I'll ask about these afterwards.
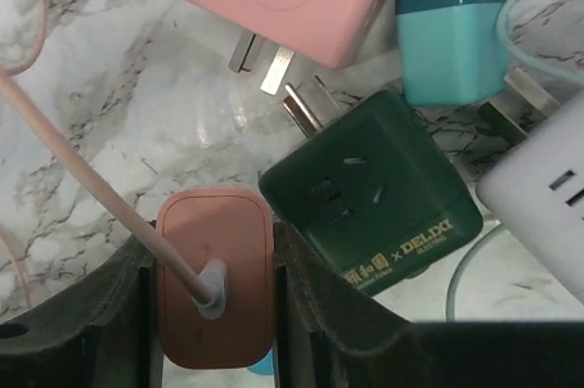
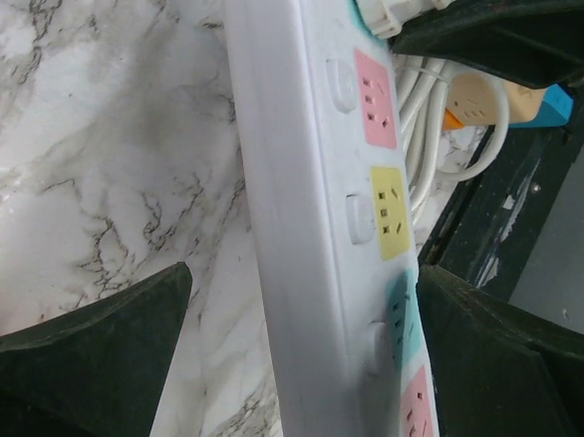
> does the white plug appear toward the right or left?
right
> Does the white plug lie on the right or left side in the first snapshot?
right
